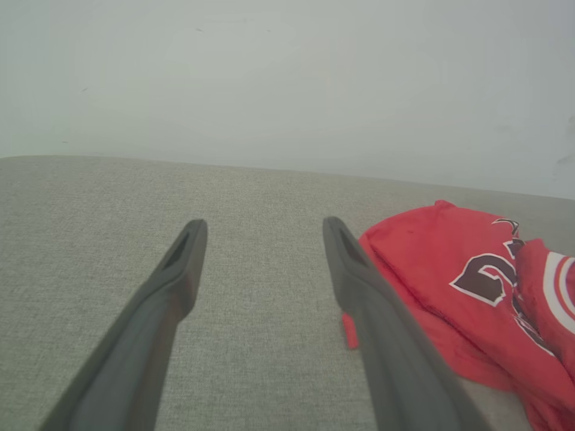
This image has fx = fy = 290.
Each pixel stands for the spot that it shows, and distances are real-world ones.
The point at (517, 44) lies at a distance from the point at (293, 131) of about 45.0 cm.
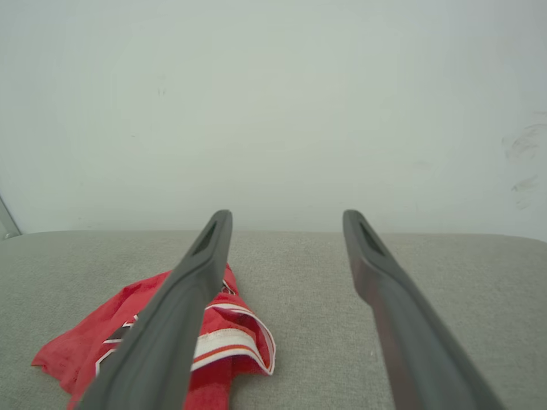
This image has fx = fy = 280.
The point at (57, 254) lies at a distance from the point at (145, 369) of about 57.6 cm.
